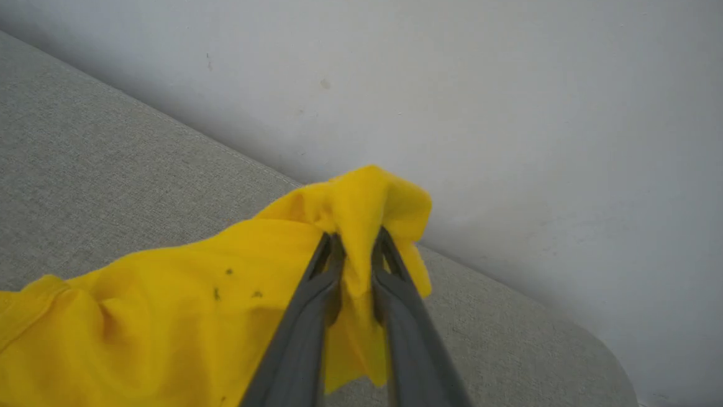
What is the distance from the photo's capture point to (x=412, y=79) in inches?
9.73

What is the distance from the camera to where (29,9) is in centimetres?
33.0

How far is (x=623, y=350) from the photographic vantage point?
0.452 meters

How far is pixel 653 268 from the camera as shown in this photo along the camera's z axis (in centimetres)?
31.4

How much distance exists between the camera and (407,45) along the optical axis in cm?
22.7

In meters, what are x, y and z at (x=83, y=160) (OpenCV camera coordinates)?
(-0.212, -0.032, 0.223)

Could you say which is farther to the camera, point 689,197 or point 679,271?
point 679,271

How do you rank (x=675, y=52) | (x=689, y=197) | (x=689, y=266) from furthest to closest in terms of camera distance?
1. (x=689, y=266)
2. (x=689, y=197)
3. (x=675, y=52)

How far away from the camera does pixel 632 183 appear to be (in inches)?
9.87

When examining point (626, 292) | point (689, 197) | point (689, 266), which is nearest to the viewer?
point (689, 197)

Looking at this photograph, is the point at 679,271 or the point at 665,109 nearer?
the point at 665,109

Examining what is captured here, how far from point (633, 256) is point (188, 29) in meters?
0.495

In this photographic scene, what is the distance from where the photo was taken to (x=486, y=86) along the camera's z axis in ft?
0.758

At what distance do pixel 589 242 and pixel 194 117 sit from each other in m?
0.477

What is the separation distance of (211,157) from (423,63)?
0.195 metres

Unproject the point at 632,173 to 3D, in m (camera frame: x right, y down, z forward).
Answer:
(0.217, -0.024, 0.244)

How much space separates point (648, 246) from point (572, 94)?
0.193 metres

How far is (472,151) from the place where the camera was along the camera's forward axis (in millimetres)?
281

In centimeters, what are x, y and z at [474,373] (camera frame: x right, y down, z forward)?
(8.9, 13.4, 24.7)

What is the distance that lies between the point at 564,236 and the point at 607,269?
0.073 m

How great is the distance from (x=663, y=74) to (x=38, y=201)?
0.417 meters

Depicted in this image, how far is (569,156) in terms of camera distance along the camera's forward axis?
0.252m

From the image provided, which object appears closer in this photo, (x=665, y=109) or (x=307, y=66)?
(x=665, y=109)
